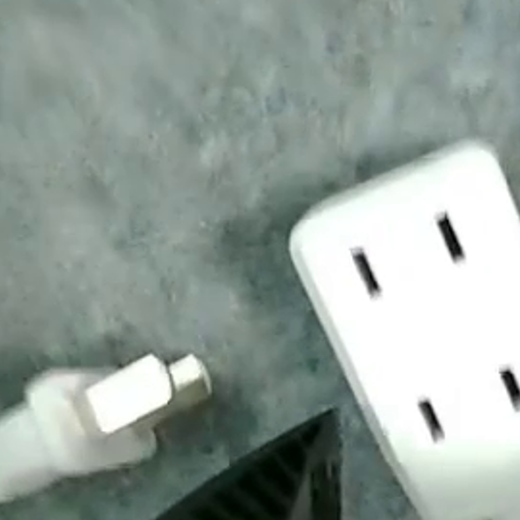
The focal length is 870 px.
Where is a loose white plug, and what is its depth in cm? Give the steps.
Position in the image: (104, 409)
Opposite edges: (30, 383), (62, 478)
Size in pixels = sqrt((62 - 30)^2 + (478 - 383)^2) = 100 px
Real size: about 1.6 cm
Depth = focal length * real size / size in pixels = 870 * 1.6 / 100 = 13.9 cm
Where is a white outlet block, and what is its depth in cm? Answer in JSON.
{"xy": [451, 332], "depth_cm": 11.7}
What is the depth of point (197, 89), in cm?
13.2
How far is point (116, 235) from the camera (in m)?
0.139
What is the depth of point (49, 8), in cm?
13.2
